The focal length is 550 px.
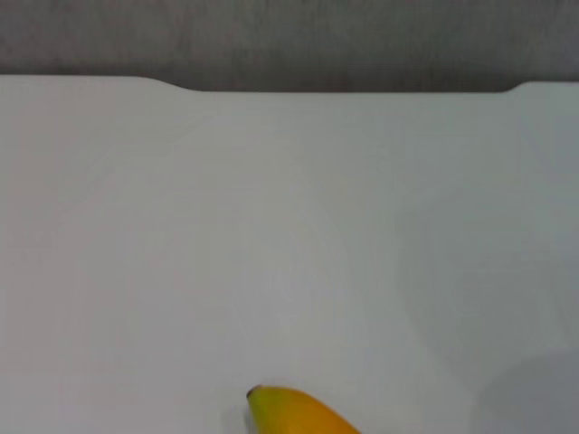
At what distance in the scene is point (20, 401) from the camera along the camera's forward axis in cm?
26.0

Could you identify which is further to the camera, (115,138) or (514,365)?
(115,138)

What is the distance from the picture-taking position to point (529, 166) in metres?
0.465

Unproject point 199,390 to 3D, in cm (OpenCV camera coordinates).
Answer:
(-4.2, 8.5, 27.5)

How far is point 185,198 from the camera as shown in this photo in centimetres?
38.4

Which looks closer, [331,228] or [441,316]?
[441,316]

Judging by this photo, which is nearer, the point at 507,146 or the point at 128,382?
the point at 128,382

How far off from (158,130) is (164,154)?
0.033m

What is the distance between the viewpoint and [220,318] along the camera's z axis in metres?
0.307

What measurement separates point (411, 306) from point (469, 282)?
1.92 inches

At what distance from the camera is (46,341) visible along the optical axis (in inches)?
11.21

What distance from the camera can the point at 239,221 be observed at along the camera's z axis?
0.373m

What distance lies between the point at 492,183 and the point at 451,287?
131 millimetres

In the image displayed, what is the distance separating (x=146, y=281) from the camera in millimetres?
322

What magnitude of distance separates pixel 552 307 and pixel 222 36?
1.167ft

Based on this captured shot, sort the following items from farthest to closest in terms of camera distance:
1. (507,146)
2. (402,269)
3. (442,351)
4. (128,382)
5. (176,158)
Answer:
(507,146) → (176,158) → (402,269) → (442,351) → (128,382)

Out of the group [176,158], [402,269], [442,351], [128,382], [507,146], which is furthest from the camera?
[507,146]

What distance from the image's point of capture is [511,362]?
312 mm

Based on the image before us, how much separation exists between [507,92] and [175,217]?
0.376 meters

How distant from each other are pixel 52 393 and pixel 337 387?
140 mm

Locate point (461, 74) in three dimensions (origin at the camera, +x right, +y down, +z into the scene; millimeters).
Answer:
(186, -151, 579)

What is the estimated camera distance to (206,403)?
27.0 centimetres

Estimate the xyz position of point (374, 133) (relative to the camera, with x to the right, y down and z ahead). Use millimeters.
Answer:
(79, -75, 478)
